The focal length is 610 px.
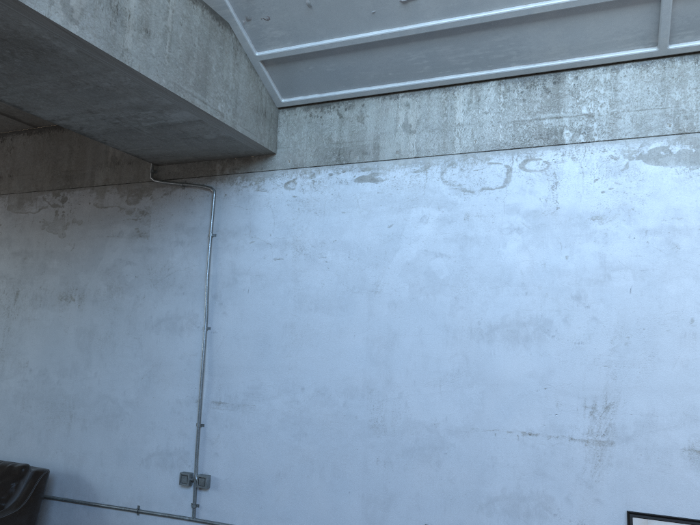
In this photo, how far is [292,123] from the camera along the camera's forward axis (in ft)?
14.6

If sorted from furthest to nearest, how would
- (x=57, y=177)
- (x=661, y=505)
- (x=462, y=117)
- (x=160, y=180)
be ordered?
(x=57, y=177) → (x=160, y=180) → (x=462, y=117) → (x=661, y=505)

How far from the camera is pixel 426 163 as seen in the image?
4.00m

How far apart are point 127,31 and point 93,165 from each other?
2360mm

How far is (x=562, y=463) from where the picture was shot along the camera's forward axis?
11.3 ft

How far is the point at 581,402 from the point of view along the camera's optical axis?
345 centimetres

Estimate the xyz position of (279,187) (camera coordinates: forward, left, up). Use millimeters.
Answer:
(4414, 515, 545)

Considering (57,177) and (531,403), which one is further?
(57,177)

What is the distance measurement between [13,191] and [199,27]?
2948mm

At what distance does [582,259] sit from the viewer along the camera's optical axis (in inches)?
140

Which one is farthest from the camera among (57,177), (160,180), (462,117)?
(57,177)

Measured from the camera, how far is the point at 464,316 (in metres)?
3.77

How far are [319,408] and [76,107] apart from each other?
8.00 feet

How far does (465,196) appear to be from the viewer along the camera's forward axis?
152 inches

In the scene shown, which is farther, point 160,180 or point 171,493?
point 160,180

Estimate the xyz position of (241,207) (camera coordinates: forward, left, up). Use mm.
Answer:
(4515, 807, 410)

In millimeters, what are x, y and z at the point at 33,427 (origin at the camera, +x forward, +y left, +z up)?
(5028, 2628, -1369)

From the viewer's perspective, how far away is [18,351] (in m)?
5.21

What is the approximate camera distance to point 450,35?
3.70 m

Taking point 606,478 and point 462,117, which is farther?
point 462,117

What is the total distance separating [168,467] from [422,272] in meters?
2.38

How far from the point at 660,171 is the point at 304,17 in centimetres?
232

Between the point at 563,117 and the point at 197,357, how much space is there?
3.01 metres
